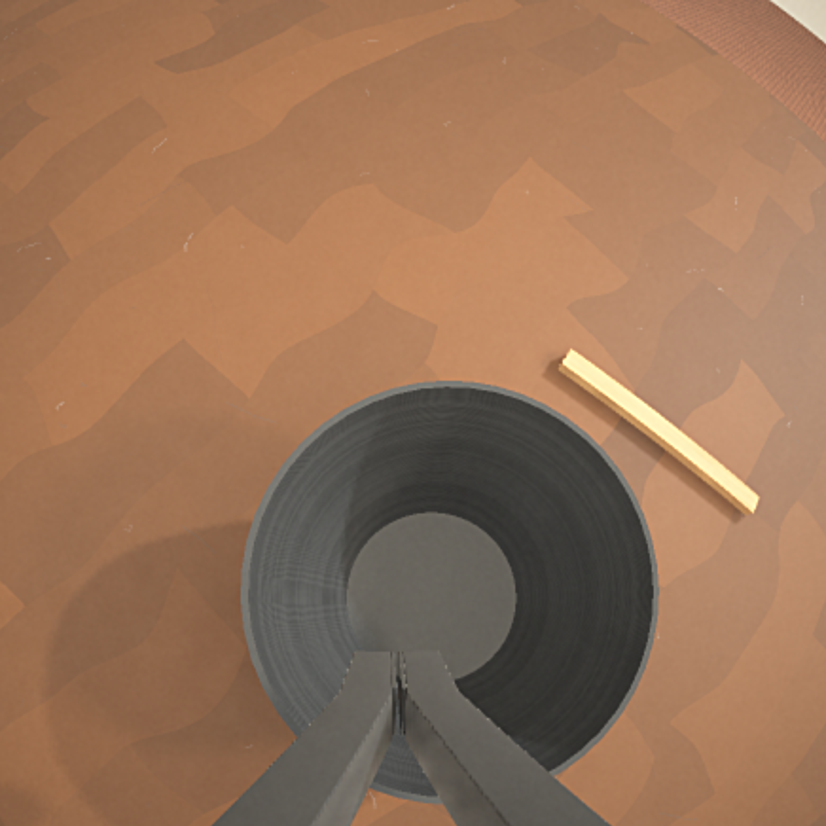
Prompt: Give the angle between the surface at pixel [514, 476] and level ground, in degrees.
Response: 59

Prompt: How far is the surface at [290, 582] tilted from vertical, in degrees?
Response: 29

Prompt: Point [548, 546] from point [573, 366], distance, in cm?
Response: 7.7

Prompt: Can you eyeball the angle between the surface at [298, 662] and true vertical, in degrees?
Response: 28

